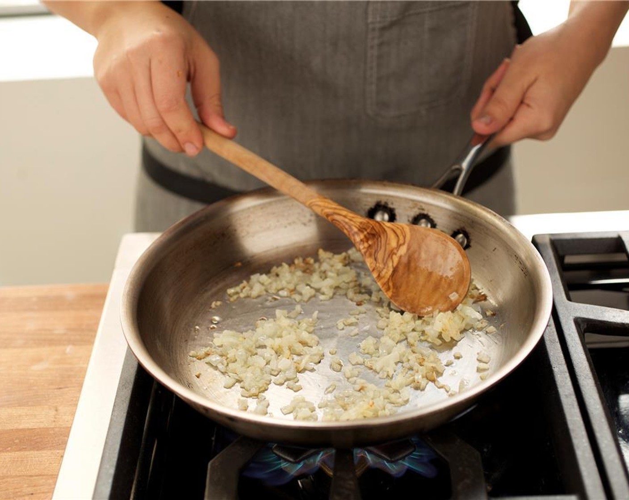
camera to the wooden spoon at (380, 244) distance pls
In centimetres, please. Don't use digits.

Sixty-six centimetres.

